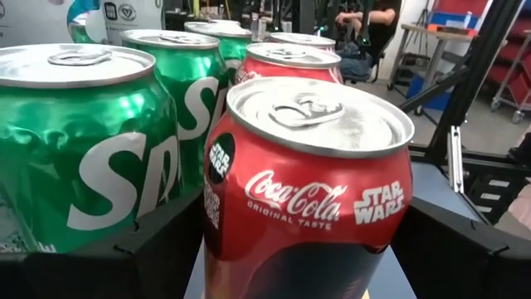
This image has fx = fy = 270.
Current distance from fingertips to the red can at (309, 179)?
About 5 centimeters straight-line.
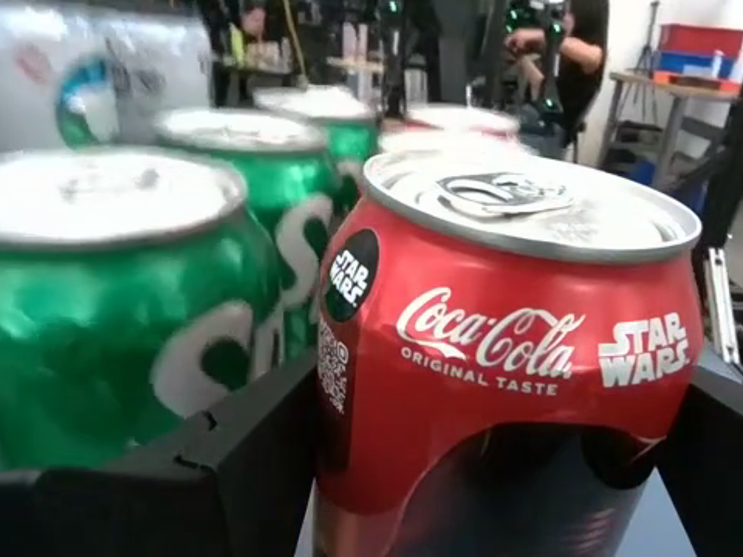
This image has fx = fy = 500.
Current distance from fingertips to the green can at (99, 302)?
About 7 centimeters straight-line.
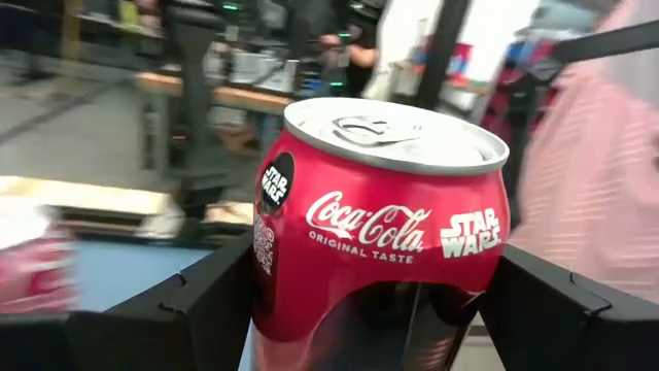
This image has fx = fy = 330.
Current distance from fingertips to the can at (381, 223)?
About 4 centimeters straight-line.
